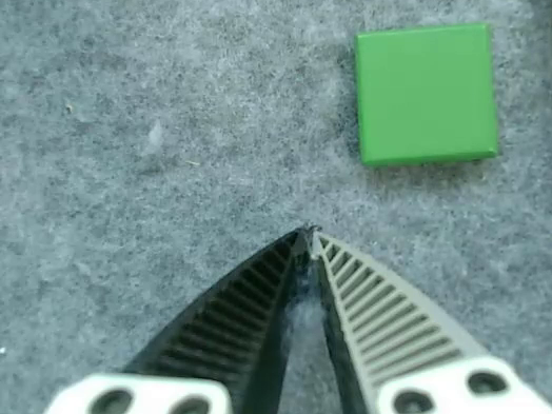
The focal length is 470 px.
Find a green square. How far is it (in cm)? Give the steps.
Pixel: (427, 93)
Endpoints: (357, 98), (493, 90)
Span in the image = sqrt((493 - 357)^2 + (98 - 90)^2) = 136 px
Physical span: about 3.4 cm
Depth = focal length * physical span / span in the image = 470 * 3.4 / 136 = 11.8 cm
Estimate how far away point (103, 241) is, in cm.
13.9
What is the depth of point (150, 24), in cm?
14.1
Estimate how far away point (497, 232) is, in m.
0.127
